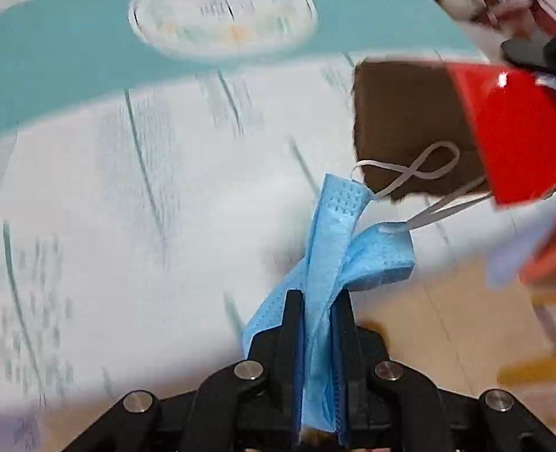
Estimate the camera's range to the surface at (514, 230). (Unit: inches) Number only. 10.8
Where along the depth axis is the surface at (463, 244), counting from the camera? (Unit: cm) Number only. 25.7
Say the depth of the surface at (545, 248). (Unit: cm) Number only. 95.5
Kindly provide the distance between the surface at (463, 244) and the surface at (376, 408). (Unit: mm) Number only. 224
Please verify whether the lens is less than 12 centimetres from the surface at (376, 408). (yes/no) Yes
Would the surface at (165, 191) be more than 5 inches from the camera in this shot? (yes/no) Yes
